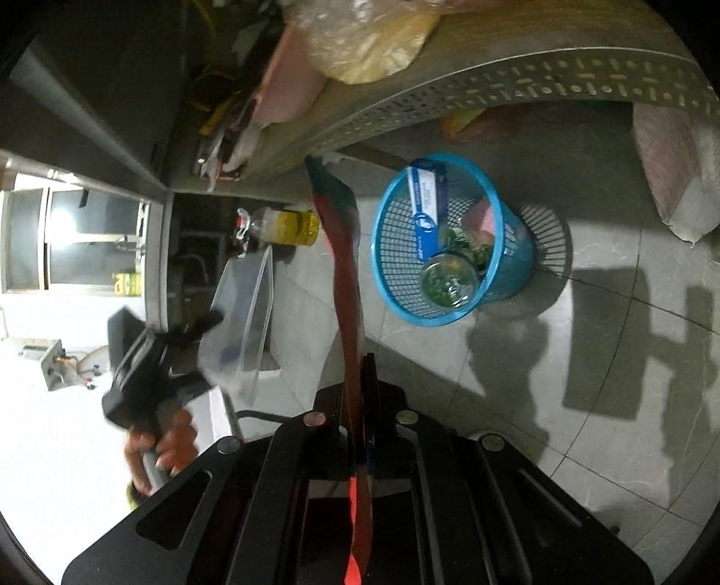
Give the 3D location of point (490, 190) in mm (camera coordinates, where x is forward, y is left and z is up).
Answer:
(281, -157, 125)

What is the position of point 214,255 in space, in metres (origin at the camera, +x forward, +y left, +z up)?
(1.490, 0.852, 0.252)

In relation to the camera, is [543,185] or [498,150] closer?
[543,185]

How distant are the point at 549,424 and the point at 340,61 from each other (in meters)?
0.62

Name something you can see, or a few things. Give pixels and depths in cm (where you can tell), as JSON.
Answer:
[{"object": "blue basket", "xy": [450, 243]}, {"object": "blue box", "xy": [425, 207], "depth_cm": 39.2}, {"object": "perforated metal shelf", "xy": [518, 86], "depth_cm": 13.2}, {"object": "red snack bag", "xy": [347, 288]}]

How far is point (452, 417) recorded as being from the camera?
572 millimetres

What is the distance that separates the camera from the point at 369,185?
0.86 m

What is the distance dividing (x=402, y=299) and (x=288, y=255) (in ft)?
3.83

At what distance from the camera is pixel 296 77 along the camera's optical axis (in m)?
0.29

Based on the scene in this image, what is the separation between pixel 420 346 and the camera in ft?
2.21

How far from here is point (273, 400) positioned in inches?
56.71

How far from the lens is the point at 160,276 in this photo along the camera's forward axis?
1.12 metres

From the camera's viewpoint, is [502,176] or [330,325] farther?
[330,325]

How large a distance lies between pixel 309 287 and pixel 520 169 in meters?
1.01

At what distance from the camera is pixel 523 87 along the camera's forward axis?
0.13m

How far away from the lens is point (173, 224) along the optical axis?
1.16m

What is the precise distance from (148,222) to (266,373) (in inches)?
43.78

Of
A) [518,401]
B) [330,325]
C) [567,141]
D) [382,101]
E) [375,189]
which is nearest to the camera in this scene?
[382,101]
